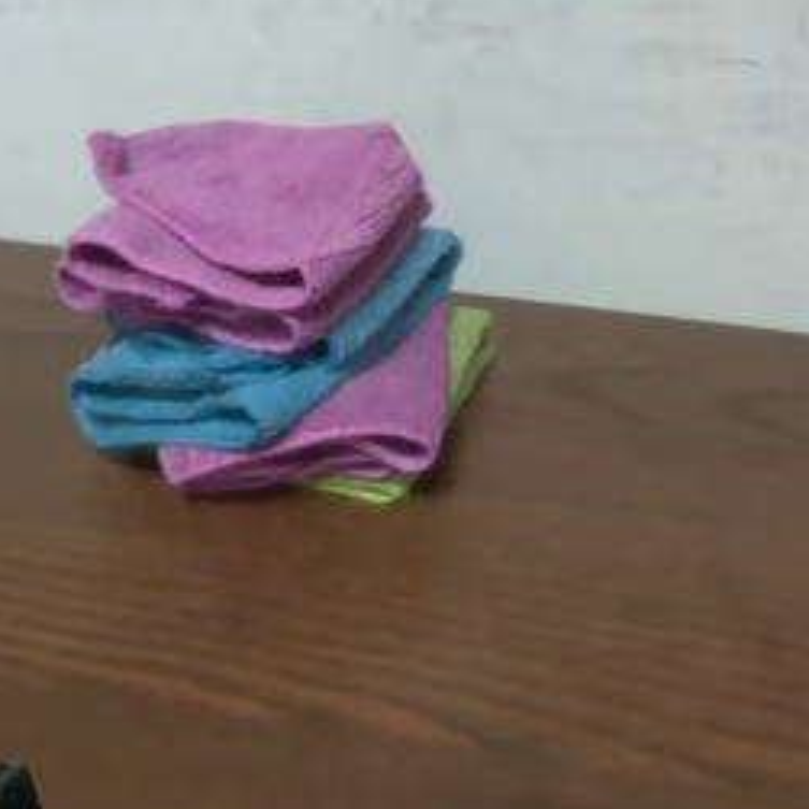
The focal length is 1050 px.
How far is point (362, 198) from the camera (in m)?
0.425
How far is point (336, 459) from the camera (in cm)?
42.2
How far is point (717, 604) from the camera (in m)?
0.394
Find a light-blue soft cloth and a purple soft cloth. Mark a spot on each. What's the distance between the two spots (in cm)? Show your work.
Light-blue soft cloth: pixel (169, 388), depth ≈ 40.6 cm
Purple soft cloth: pixel (369, 433), depth ≈ 40.8 cm
Gap across the image ≈ 7.9 cm
Depth gap = 40.8 − 40.6 = 0.2 cm
Total distance = √(gap across the image² + depth gap²) = √(7.9² + 0.2²) = 7.9 cm
